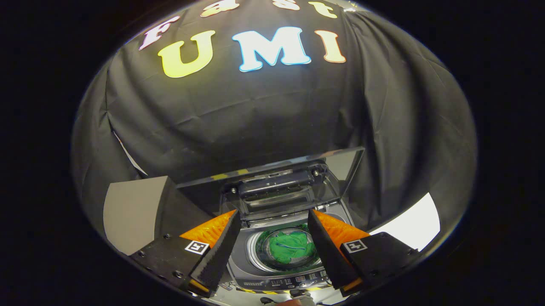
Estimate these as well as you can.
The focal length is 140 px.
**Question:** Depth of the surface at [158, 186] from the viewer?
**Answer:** It's about 8.1 in away.

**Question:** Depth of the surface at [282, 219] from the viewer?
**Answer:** It's about 14.0 in away.

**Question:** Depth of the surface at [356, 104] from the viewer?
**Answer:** It's about 28.1 in away.

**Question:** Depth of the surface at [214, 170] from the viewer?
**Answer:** It's about 34.9 in away.

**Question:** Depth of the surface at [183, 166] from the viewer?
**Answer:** It's about 31.3 in away.

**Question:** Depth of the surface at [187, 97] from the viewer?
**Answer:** It's about 21.2 in away.

